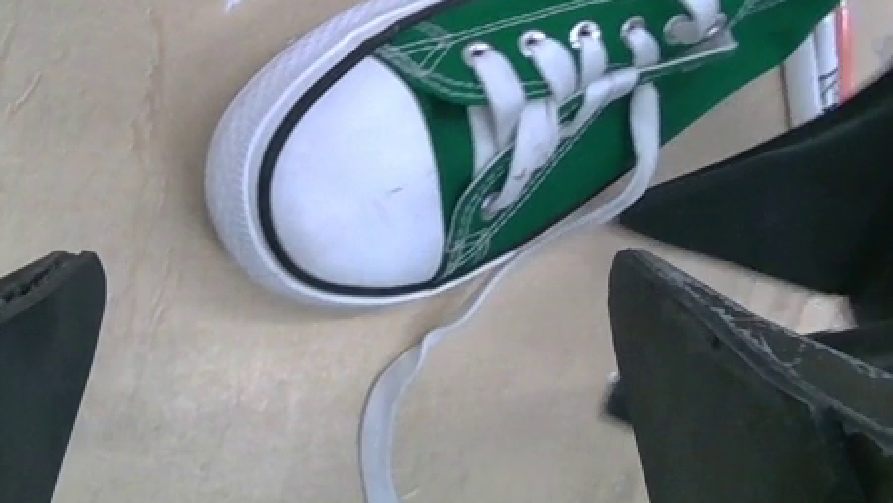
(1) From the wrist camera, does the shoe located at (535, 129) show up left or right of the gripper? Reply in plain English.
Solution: The shoe located at (535, 129)? right.
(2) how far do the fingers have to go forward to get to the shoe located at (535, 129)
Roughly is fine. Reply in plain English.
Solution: That'd be 86 millimeters.
